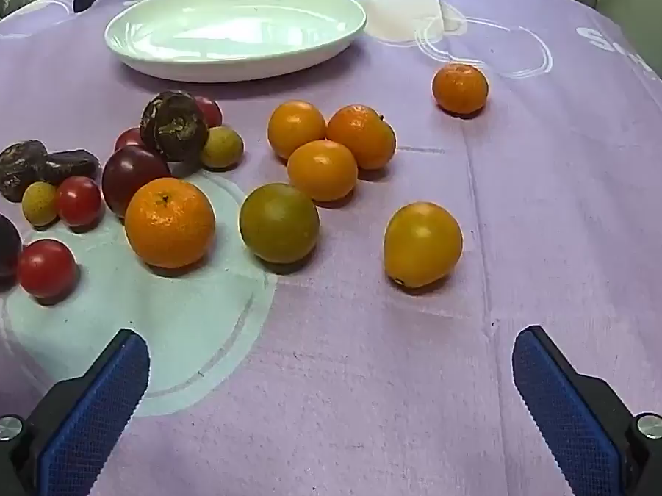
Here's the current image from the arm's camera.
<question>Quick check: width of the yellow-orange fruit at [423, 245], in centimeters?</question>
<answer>Just about 3.8 centimeters.</answer>
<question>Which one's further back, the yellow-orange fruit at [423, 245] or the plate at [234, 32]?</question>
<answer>It's the plate.</answer>
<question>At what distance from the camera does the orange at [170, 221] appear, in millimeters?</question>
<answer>198 millimeters from the camera.</answer>
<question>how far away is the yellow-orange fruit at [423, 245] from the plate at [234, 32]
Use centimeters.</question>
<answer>My estimate is 33.9 centimeters.</answer>
